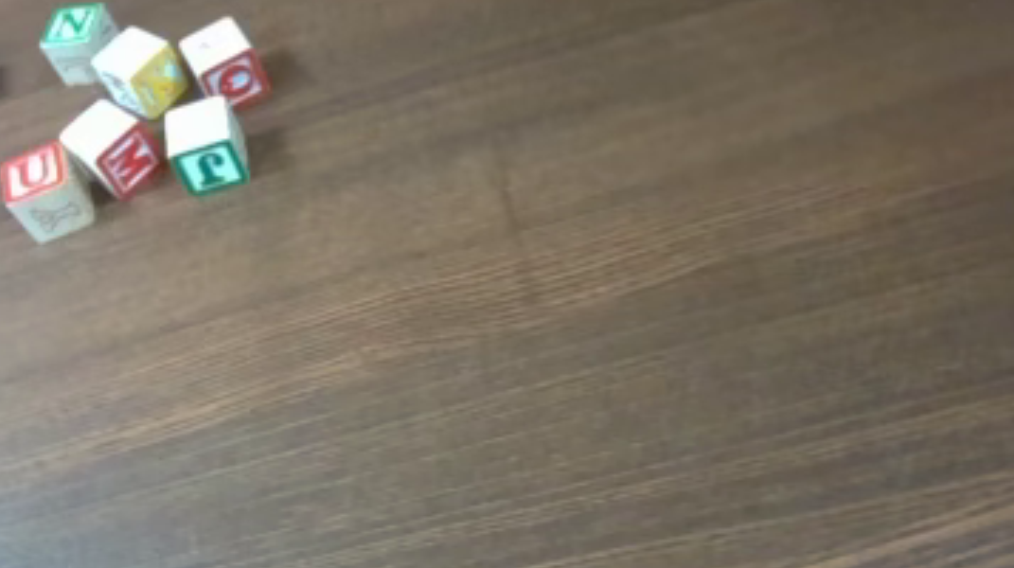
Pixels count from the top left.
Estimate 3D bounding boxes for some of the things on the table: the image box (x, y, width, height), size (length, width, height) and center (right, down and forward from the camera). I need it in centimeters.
1. white letter block: [165, 97, 85, 99], [3.4, 3.0, 2.9], [-13.7, -6.3, 42.5] cm

